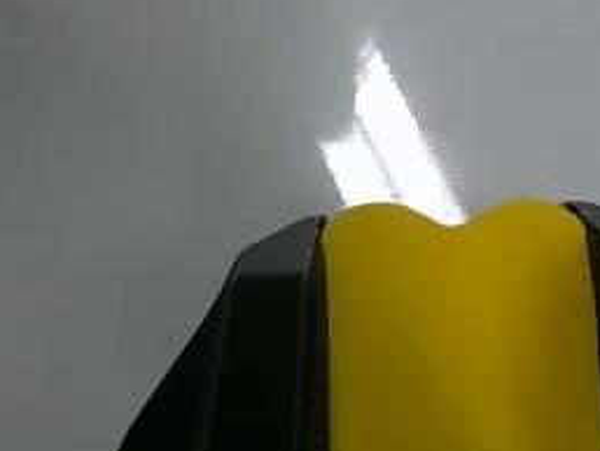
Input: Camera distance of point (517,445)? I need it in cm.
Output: 7.9
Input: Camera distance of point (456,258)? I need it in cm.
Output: 8.9
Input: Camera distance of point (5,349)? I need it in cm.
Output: 13.1
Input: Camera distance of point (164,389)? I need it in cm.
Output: 7.2
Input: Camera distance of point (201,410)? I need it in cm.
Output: 6.9
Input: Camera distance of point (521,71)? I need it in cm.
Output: 14.7
